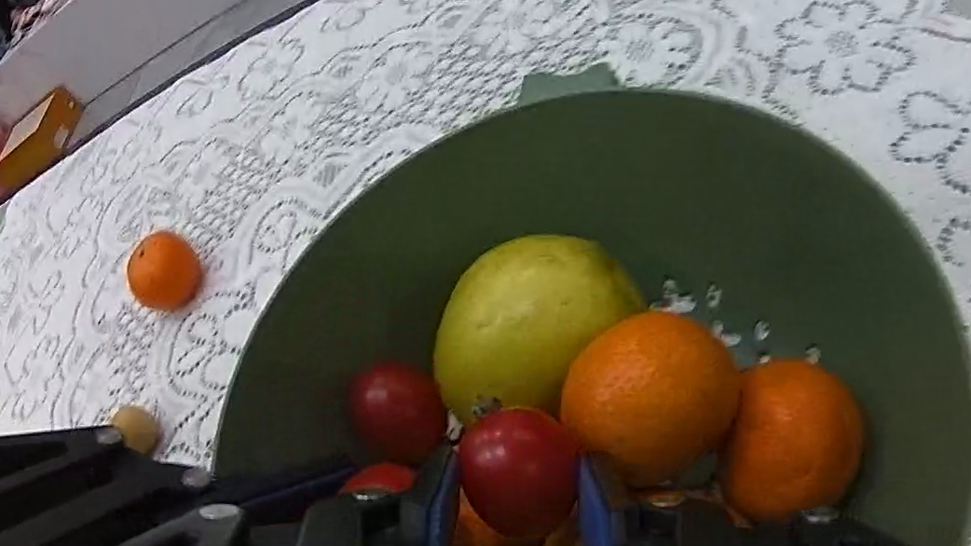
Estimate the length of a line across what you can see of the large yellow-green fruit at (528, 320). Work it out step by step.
Actual span ≈ 6.6 cm
Opposite edges: (453, 411), (593, 242)
Span in the image = √((593 - 453)² + (411 - 242)²) = 219 px
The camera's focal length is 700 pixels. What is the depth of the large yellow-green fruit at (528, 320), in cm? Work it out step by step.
Depth = focal length × actual span / span in the image = 700 × 6.6 / 219 = 21.1 cm
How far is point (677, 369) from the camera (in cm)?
15.8
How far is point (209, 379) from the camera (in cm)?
32.3
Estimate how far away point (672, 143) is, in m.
0.193
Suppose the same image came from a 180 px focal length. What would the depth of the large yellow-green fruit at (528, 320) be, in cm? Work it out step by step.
Depth = focal length × actual span / span in the image = 180 × 6.6 / 219 = 5.4 cm
